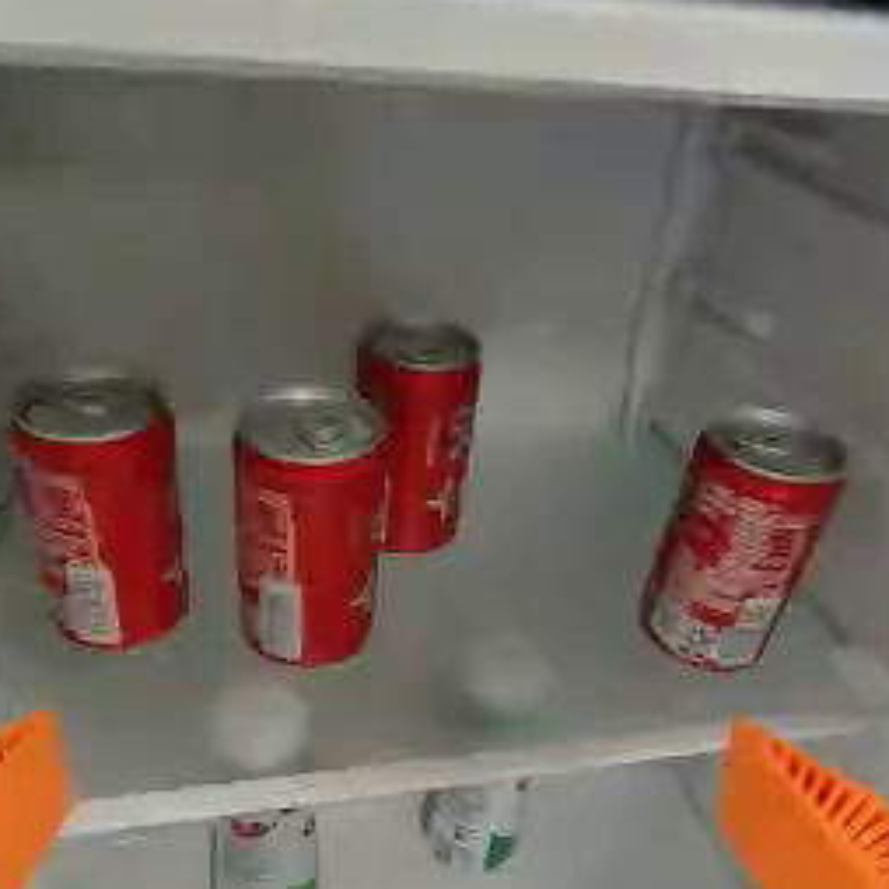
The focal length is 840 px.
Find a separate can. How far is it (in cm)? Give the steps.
Pixel: (750, 540)
Opposite edges: (683, 664), (790, 416)
Apparent span = √((790 − 683)² + (664 − 416)²) = 270 px
Real span ≈ 11.2 cm
Distance from the camera = focal length × real span / apparent span = 840 × 11.2 / 270 = 34.8 cm
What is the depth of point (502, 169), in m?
0.443
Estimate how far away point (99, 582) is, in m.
0.327
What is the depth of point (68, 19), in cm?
15.4
